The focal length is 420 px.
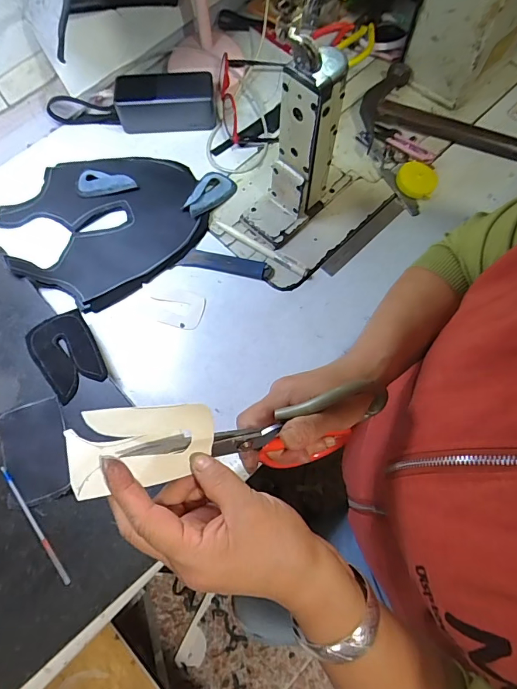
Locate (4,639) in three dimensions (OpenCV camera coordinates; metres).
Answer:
(-0.220, 0.256, 0.360)

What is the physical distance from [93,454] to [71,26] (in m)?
0.548

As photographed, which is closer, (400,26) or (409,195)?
(409,195)

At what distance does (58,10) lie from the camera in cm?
40.6

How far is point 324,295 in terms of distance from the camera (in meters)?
0.488

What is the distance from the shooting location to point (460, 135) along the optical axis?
0.557m

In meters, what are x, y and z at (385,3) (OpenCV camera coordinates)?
(0.190, -0.512, 0.624)

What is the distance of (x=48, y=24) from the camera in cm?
42.6

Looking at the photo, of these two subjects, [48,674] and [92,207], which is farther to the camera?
[92,207]

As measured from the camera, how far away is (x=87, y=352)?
0.442m

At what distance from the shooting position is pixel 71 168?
0.551 metres

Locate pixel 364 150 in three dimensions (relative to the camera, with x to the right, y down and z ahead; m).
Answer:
(0.141, -0.259, 0.555)

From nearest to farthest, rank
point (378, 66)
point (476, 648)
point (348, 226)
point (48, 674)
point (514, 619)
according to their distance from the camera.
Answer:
1. point (514, 619)
2. point (476, 648)
3. point (48, 674)
4. point (348, 226)
5. point (378, 66)

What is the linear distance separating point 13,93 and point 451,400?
2.021 ft

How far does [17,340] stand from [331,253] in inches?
14.54

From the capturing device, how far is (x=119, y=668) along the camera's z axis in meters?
0.561

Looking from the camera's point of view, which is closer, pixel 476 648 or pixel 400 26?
pixel 476 648

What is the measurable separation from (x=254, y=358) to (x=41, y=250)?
39.1 cm

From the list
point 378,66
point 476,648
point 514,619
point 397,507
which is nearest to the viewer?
point 514,619

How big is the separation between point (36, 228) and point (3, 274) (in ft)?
0.520

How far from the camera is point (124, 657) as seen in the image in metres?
0.565

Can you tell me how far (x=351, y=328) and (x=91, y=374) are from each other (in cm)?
28.8

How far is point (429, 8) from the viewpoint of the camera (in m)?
0.500
